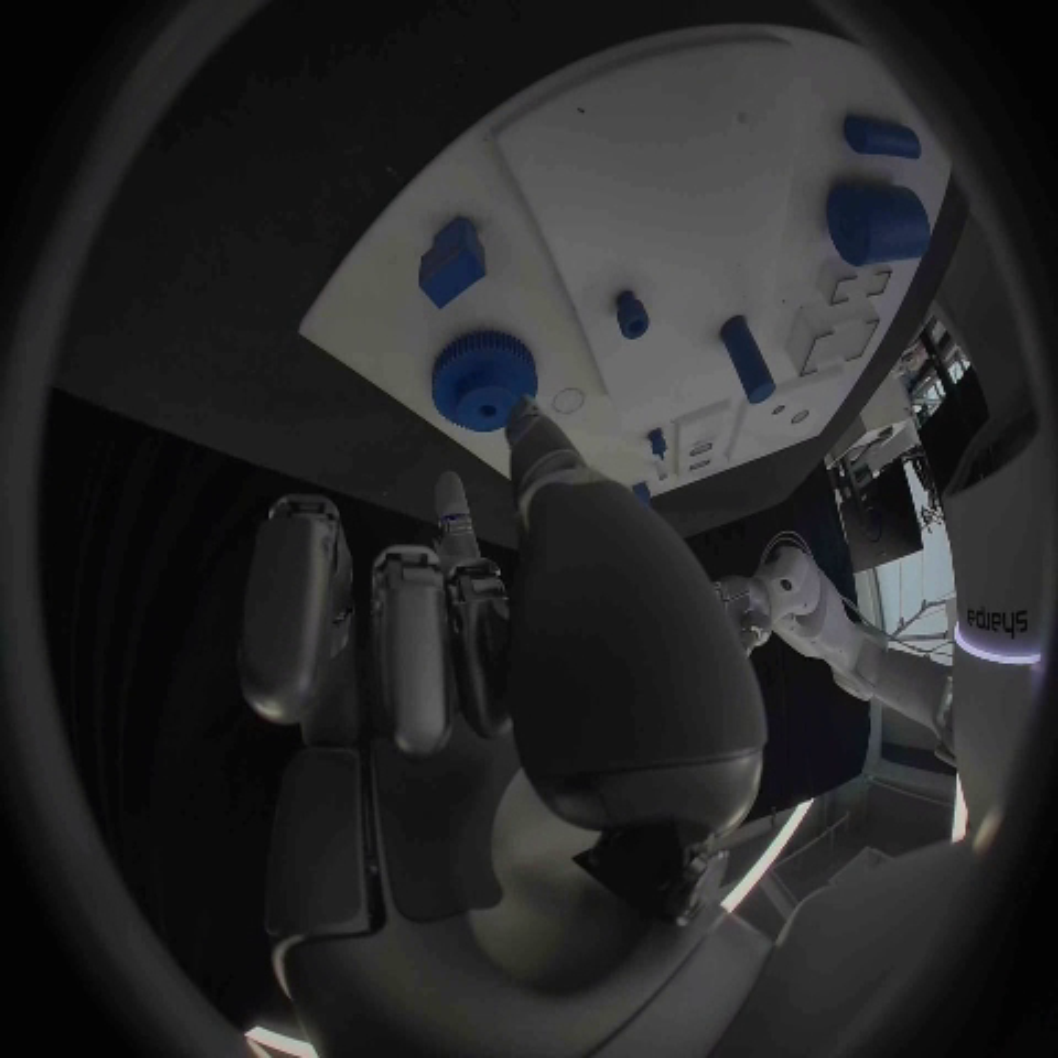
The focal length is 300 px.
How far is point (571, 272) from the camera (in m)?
0.102
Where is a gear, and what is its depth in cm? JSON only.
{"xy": [474, 375], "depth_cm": 14.4}
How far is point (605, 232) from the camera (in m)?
0.088
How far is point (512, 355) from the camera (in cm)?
14.1
